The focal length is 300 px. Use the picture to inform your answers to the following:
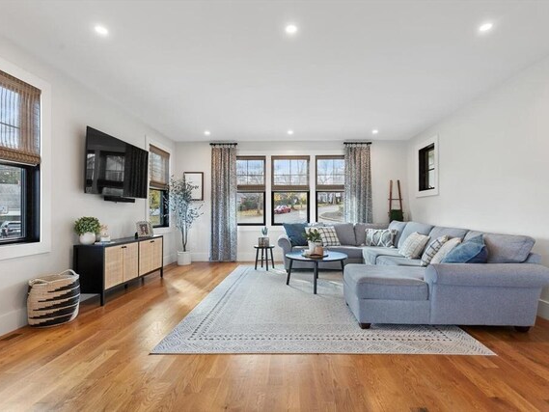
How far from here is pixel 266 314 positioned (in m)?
3.26

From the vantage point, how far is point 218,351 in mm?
2427

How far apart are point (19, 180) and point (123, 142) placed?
1.44 m

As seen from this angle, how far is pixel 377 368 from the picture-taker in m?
2.14

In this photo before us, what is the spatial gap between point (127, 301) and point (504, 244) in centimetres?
427

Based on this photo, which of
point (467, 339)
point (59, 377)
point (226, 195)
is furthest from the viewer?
point (226, 195)

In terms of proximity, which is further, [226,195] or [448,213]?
[226,195]

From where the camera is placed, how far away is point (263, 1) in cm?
226

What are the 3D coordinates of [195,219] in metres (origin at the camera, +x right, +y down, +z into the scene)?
(-1.71, 0.29, 6.66)

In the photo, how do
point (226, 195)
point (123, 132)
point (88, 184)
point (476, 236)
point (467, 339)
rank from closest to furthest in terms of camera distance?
point (467, 339) → point (476, 236) → point (88, 184) → point (123, 132) → point (226, 195)

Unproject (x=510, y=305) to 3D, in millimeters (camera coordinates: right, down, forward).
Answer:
(2125, 892, 2640)

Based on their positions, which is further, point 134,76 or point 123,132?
point 123,132

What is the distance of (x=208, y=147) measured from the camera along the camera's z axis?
22.0 feet

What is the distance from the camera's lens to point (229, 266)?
5.97 meters

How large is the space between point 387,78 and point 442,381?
306cm

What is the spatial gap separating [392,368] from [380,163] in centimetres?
509

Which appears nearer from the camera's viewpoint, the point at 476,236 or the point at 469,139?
the point at 476,236

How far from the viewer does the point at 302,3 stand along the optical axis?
7.43ft

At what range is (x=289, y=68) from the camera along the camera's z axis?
3.29m

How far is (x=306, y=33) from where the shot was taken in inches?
104

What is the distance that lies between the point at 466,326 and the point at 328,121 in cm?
360

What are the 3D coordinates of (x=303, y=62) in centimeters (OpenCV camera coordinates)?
(30, -149, 314)

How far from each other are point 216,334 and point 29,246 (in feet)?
6.72
